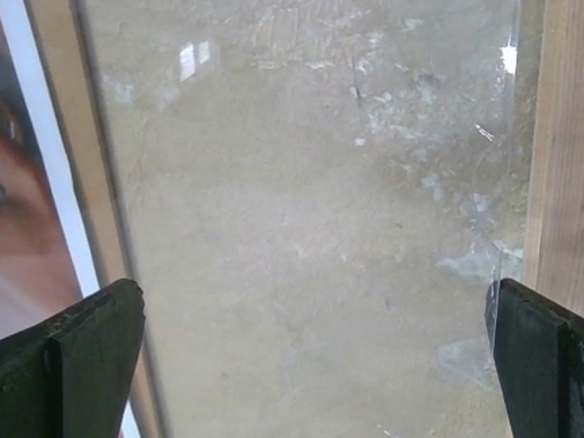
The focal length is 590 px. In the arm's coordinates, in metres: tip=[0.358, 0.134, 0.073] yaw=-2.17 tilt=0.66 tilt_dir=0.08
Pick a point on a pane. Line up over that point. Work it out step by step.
Pane: pixel (299, 19)
Going straight down, the gripper lands at: (393, 215)
Error right in the picture ≈ -0.033 m
Error up in the picture ≈ 0.062 m
Picture right, in the arm's axes = (cos(yaw), sin(yaw)) = (cos(-2.17), sin(-2.17)) = (-0.564, -0.826)
Picture up, in the arm's axes = (-sin(yaw), cos(yaw)) = (0.826, -0.564)
Move = error right × picture right + error up × picture up = -0.033 × (-0.564, -0.826) + 0.062 × (0.826, -0.564) = (0.070, -0.008) m
Goal = tip + move = (0.358, 0.134) + (0.070, -0.008) = (0.428, 0.126) m
Distance to move = √(0.070² + (-0.008)²) = 0.070 m
Already lined up (within 0.02 m)? 0.070 ≥ 0.02, so no
